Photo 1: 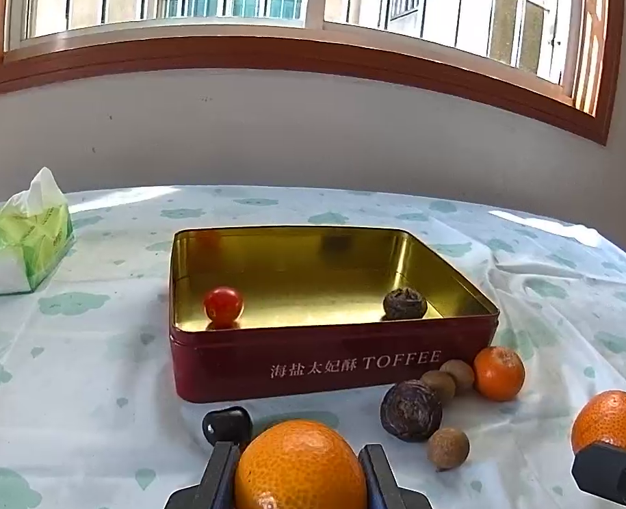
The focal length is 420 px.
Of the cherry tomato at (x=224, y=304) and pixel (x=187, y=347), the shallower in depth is pixel (x=187, y=347).
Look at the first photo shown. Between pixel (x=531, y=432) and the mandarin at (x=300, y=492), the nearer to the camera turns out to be the mandarin at (x=300, y=492).
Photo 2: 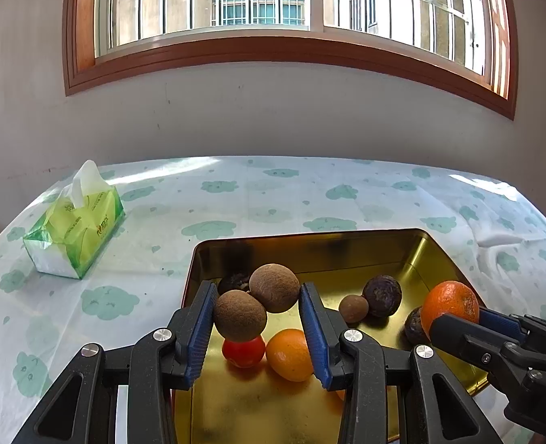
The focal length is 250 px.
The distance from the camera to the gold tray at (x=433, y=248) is 0.216 m.
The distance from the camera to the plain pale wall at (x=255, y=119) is 0.594 m.
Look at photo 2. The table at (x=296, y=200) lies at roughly 0.379 m from the camera.
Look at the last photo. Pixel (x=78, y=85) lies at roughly 0.484 m from the camera.
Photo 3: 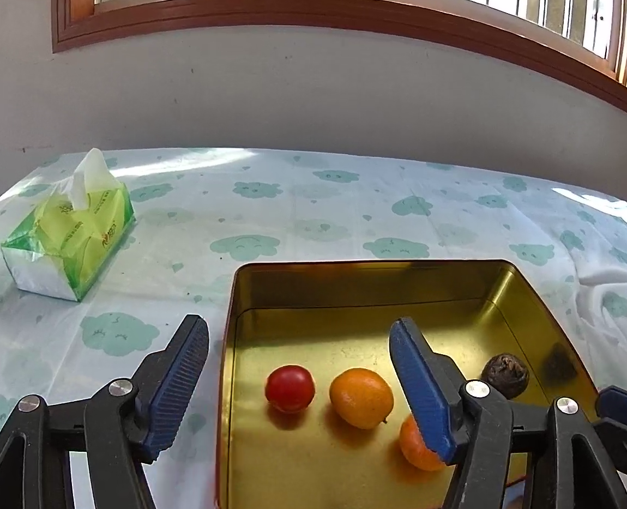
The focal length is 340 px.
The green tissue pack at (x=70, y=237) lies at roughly 0.237 m from the camera.
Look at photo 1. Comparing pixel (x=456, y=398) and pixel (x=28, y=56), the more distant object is pixel (x=28, y=56).
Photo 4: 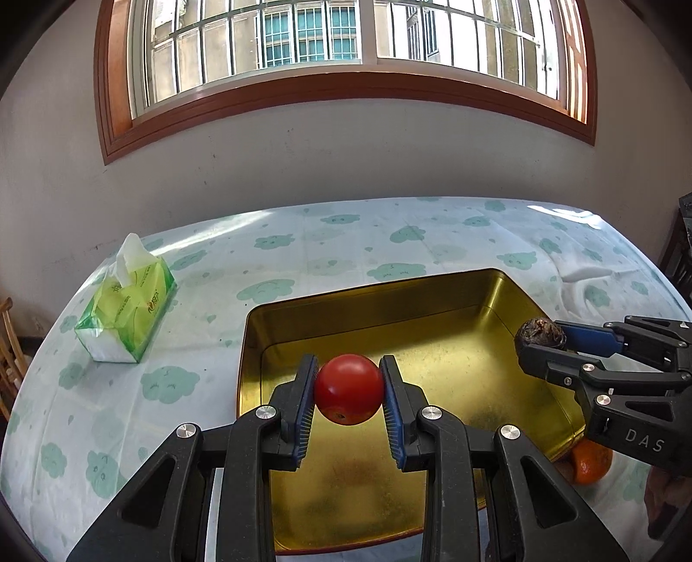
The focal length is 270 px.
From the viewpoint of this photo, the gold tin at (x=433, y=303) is 0.243 m away.
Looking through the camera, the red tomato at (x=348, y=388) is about 0.096 m away.
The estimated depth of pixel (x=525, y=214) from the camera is 0.467 m.
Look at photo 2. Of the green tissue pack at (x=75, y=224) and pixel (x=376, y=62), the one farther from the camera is pixel (x=376, y=62).
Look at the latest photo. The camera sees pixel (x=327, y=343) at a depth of 0.234 m.
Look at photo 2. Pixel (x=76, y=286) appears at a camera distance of 0.207 m.
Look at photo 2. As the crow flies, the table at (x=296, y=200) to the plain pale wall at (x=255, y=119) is 0.322 m.
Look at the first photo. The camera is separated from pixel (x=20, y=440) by 0.188 m.
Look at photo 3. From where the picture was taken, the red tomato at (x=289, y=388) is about 0.186 m away.
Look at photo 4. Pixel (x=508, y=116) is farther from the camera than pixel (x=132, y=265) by 0.267 m.
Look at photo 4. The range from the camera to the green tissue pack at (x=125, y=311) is 0.207 m.
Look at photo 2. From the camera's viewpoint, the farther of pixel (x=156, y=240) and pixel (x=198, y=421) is pixel (x=156, y=240).
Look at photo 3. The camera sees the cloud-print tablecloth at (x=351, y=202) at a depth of 0.425 m.
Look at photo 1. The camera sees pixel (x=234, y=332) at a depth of 0.231 m.
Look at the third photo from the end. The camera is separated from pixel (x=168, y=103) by 0.560 m.
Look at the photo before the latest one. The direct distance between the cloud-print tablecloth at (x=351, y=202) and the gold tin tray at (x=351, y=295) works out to 0.187 m.
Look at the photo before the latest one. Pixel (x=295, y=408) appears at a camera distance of 0.185 m.
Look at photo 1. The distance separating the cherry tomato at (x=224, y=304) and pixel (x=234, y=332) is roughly 0.087 m.
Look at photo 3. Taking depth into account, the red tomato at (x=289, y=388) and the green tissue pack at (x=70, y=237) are 0.224 m apart.
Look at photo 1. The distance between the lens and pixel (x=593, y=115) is 0.873 m.
